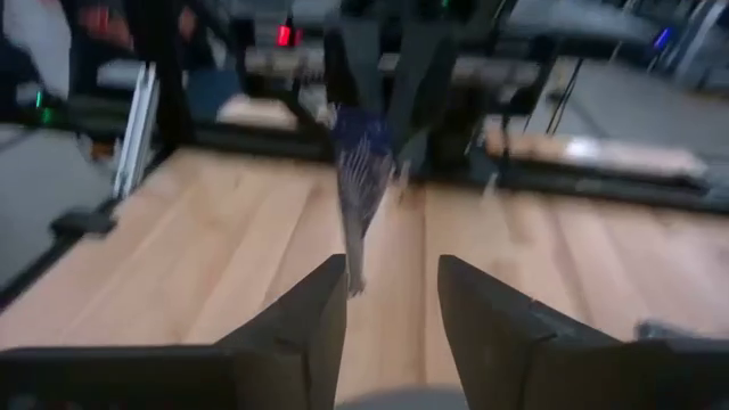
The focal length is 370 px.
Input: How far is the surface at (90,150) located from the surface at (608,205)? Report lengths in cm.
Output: roughly 66.6 centimetres
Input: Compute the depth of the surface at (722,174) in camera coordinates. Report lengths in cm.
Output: roughly 49.3 centimetres
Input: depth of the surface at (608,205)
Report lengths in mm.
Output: roughly 459 millimetres
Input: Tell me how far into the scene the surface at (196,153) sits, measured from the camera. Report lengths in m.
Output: roughly 0.491 metres
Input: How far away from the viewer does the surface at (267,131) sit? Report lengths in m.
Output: roughly 0.515 metres
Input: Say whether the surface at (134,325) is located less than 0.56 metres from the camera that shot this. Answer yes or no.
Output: yes
